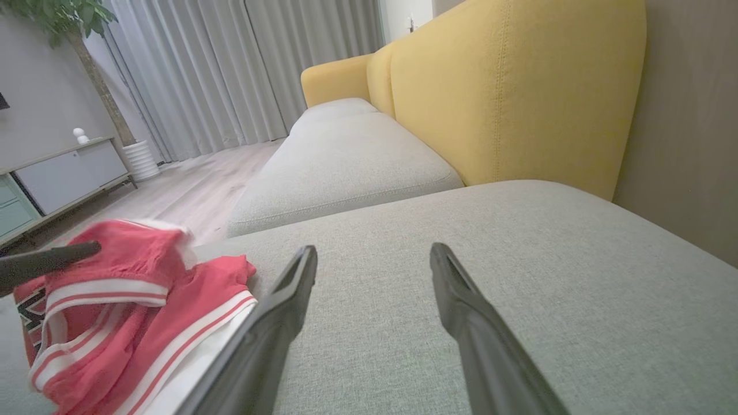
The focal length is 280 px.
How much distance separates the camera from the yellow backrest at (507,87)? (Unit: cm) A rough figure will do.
49 centimetres.
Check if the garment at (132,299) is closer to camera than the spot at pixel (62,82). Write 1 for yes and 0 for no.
1
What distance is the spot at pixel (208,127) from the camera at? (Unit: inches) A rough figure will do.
133 inches.
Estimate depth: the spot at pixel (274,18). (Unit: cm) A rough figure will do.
295 centimetres.
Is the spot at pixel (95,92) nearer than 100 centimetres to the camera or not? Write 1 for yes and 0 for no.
0
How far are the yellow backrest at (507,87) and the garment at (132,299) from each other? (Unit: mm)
594 millimetres.
